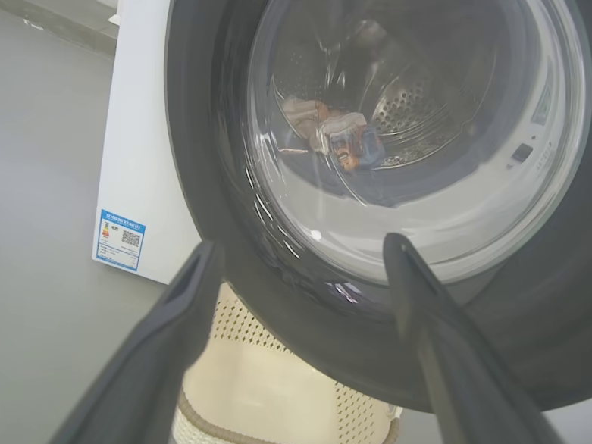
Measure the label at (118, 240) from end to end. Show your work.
True size ≈ 7.4 cm
Edge pixels: (98, 236), (141, 245)
Size in the image = sqrt((141 - 98)^2 + (245 - 236)^2) = 44 px
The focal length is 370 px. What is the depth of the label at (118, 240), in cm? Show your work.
Distance from the camera = focal length * true size / size in the image = 370 * 7.4 / 44 = 62.2 cm
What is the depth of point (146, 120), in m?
0.499
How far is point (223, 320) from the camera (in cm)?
60.9
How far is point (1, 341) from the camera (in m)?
0.462
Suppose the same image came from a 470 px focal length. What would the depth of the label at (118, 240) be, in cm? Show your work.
Distance from the camera = focal length * true size / size in the image = 470 * 7.4 / 44 = 79.0 cm
